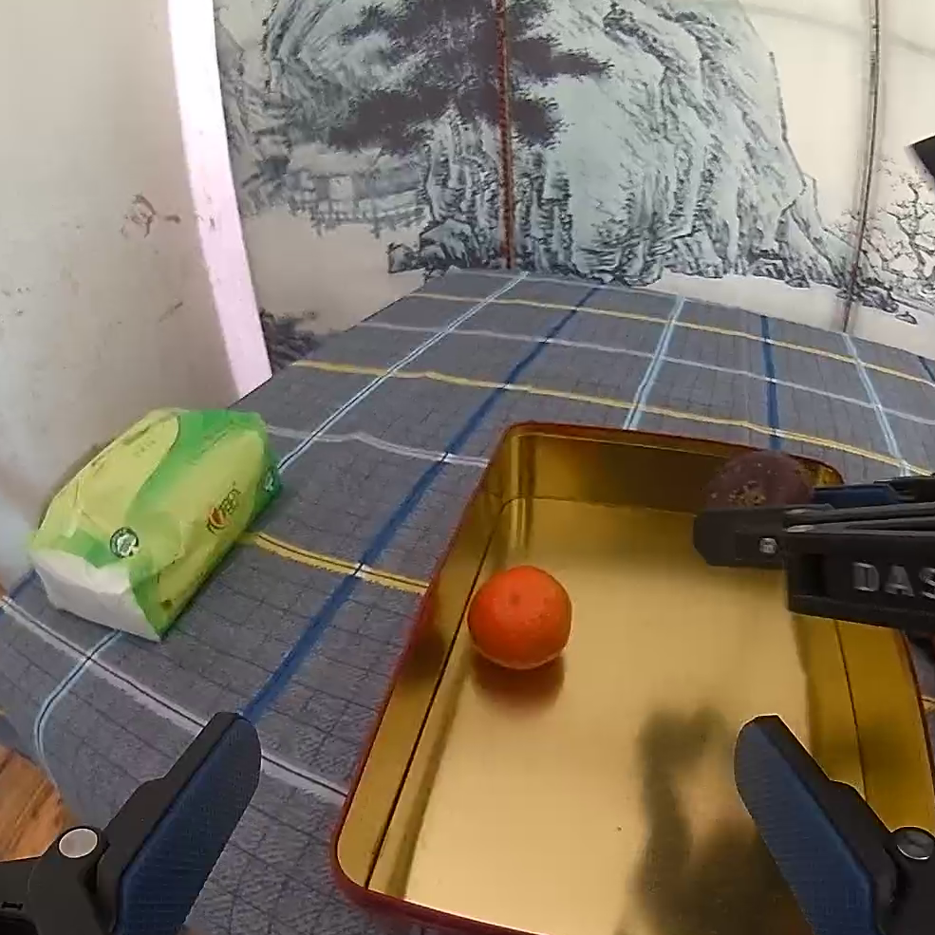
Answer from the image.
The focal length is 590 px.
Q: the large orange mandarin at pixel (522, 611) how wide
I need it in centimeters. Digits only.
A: 4.0
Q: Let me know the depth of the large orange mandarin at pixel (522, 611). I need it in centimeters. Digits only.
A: 21.8
